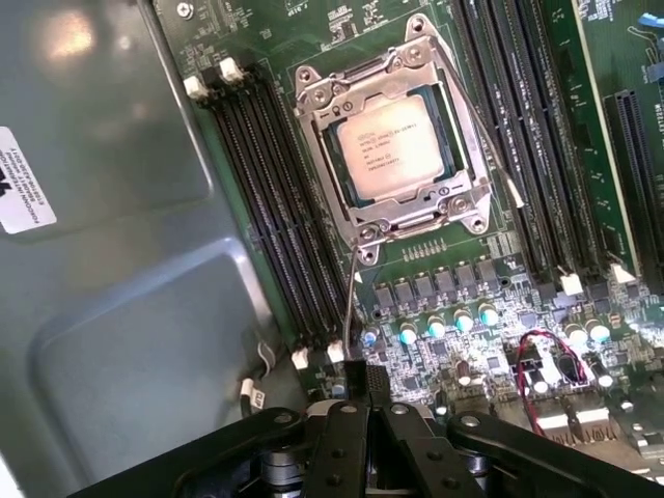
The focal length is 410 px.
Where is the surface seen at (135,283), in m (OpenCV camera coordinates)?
(-0.072, 0.011, 0.148)

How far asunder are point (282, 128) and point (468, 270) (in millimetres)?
113

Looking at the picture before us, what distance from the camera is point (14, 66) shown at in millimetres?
125

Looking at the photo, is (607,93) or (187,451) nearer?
(187,451)

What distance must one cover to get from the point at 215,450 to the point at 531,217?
0.164 metres

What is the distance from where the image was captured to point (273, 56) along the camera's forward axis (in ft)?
0.646

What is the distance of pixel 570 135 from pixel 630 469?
146mm

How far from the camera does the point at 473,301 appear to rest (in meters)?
0.204

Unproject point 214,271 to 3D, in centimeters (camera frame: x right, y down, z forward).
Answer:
(-5.8, 0.9, 20.0)

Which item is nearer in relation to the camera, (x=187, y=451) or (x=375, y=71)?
(x=187, y=451)

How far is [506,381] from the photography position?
0.212 m

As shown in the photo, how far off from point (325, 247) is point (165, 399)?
0.102 m

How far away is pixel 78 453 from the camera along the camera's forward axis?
0.113 m

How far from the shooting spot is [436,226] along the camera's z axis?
0.647 ft

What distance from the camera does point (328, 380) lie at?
23.4 cm

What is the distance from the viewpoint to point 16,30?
0.425 ft

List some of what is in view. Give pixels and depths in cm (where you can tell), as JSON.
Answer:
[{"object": "thin wire lever", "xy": [351, 285]}, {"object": "cpu", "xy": [399, 145], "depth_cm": 18.7}]

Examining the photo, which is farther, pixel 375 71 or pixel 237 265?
pixel 237 265
